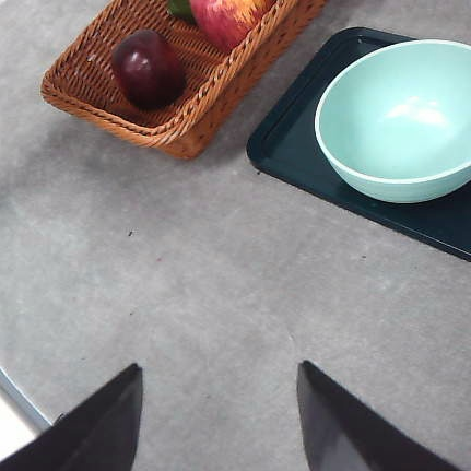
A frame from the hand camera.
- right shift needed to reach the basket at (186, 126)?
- no
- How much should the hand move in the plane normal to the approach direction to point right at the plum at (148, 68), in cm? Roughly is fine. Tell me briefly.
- Shift 6 centimetres to the left and 7 centimetres up.
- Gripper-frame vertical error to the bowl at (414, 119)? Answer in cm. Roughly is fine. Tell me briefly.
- Move 4 centimetres up.
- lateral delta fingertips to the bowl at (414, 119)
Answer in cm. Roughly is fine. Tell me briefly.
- From here, 15 centimetres to the right.
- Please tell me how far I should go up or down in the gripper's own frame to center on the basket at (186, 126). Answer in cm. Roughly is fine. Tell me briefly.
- Go 3 centimetres up.
